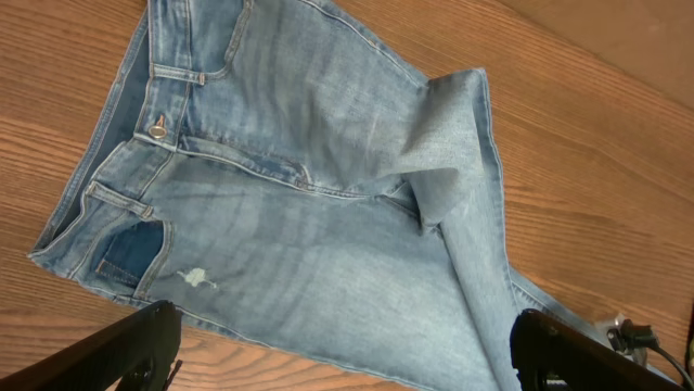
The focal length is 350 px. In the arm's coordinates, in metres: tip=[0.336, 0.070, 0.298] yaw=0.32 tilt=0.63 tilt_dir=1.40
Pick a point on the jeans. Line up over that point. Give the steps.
Jeans: pixel (324, 250)
Where the gripper would land: (256, 250)
Error right in the picture ≈ 0.078 m
Error up in the picture ≈ 0.000 m
Picture right, in the arm's axes = (cos(yaw), sin(yaw)) = (cos(0.32), sin(0.32)) = (0.949, 0.315)
Picture up, in the arm's axes = (-sin(yaw), cos(yaw)) = (-0.315, 0.949)
Move = error right * picture right + error up * picture up = 0.078 * (0.949, 0.315) + 0.000 * (-0.315, 0.949) = (0.074, 0.025) m
Goal = tip + move = (0.336, 0.070) + (0.074, 0.025) = (0.410, 0.095) m
Distance to move = sqrt(0.074^2 + 0.025^2) = 0.078 m
Already lined up (within 0.02 m)? 0.078 >= 0.02, so no
